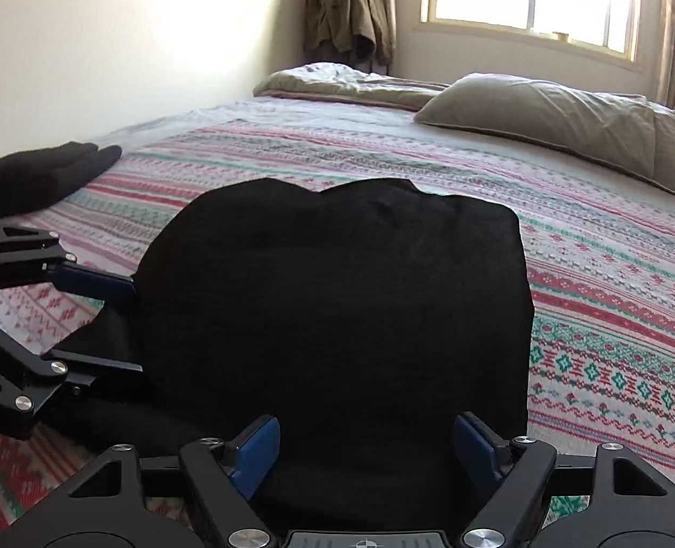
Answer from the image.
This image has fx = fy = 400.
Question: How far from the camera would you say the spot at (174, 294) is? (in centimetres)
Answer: 21.5

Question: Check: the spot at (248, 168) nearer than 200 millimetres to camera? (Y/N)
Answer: N.

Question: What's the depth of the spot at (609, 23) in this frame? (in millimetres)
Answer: 1504

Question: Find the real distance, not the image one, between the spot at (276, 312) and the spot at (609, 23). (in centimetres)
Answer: 246.3

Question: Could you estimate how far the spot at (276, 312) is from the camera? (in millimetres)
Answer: 195

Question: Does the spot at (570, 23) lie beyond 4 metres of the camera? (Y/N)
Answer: N.

